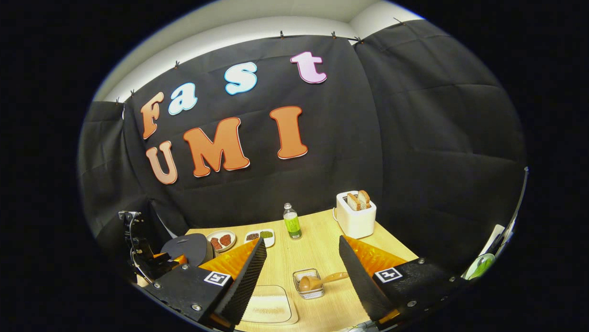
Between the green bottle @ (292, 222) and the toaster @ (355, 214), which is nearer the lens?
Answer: The toaster
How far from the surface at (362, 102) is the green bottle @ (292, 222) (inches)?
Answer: About 34.1 in
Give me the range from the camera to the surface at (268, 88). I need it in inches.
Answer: About 29.3 in
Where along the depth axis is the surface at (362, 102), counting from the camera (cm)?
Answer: About 81.2 cm
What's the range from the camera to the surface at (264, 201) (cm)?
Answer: About 88.5 cm
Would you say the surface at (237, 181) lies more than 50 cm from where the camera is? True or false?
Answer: True
